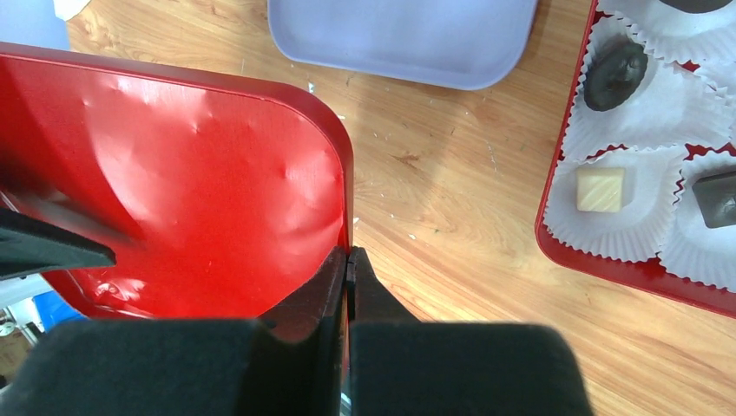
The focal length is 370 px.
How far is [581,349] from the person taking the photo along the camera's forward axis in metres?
0.287

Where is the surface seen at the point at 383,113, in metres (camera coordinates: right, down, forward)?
(0.016, -0.078, 0.314)

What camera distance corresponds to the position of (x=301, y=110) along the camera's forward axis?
107mm

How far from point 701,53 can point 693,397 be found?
0.227 m

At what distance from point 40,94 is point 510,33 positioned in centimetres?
24.7

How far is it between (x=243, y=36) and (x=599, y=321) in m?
0.402

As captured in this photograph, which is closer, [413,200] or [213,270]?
[213,270]

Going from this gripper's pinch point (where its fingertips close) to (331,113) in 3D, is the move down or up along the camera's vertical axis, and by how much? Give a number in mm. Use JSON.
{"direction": "up", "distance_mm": 48}

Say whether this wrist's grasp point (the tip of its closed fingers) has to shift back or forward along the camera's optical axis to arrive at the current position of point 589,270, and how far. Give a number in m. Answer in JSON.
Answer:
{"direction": "forward", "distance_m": 0.063}

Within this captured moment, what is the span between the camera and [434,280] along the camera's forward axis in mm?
342

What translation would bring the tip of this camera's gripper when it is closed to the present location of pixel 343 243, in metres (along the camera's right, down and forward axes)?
(-0.002, -0.006, -0.012)

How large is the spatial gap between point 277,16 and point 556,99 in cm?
24.3

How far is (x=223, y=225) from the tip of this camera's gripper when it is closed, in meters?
0.056

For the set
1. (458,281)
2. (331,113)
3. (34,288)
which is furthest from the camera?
(34,288)

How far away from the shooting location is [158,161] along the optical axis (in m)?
0.144

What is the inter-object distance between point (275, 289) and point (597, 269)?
0.592ft

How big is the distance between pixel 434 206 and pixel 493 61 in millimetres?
121

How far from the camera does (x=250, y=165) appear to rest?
0.132 m

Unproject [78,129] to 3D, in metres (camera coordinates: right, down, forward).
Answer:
(-0.112, -0.030, 0.144)

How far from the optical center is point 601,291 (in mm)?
264

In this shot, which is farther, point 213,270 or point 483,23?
point 483,23

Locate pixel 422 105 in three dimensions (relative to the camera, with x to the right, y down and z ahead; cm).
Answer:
(4.5, -7.9, 29.2)

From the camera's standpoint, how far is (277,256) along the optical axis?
0.529ft

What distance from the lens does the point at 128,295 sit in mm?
223

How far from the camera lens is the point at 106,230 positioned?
0.607ft

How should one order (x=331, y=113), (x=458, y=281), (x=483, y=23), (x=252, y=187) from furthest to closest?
(x=458, y=281)
(x=483, y=23)
(x=252, y=187)
(x=331, y=113)
